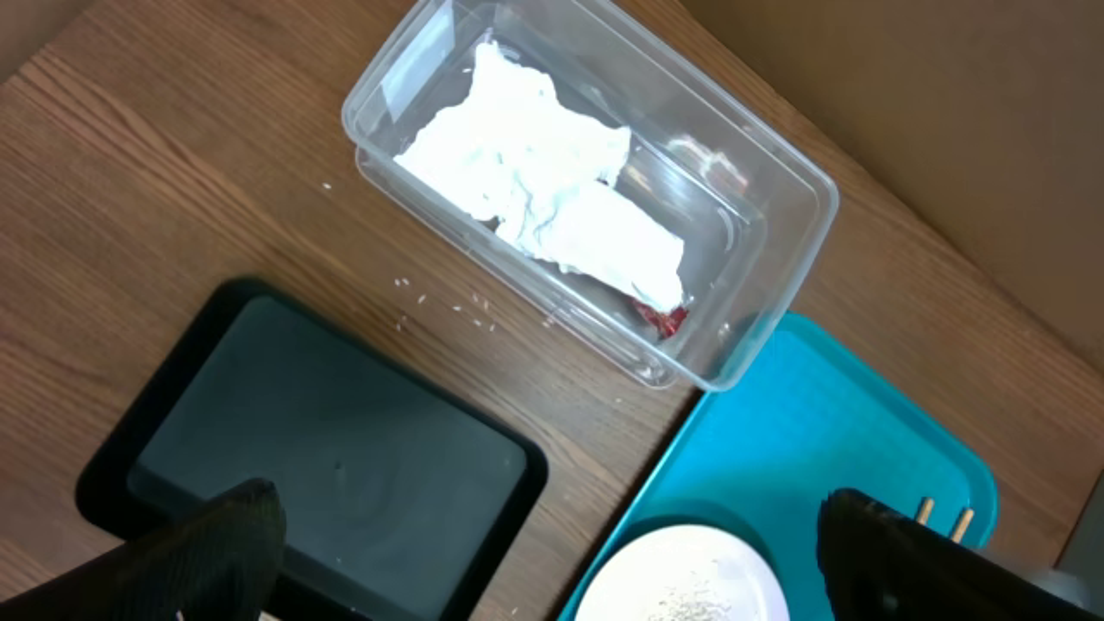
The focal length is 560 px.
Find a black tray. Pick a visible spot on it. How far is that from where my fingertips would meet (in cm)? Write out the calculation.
Where the fingertips would meet: at (549, 510), depth ≈ 9.5 cm
Black tray: at (273, 402), depth ≈ 41.5 cm
Ahead = object depth - fingertip depth = 41.5 - 9.5 = 32.0 cm
Right of the fingertips ≈ -20.9 cm
Down from the fingertips ≈ 3.3 cm
Distance = √(ahead² + right² + down²) = √(32.0² + (-20.9)² + 3.3²) = 38.4 cm
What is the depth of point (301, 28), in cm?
44.6
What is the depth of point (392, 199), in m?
0.447
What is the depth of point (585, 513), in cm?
45.7
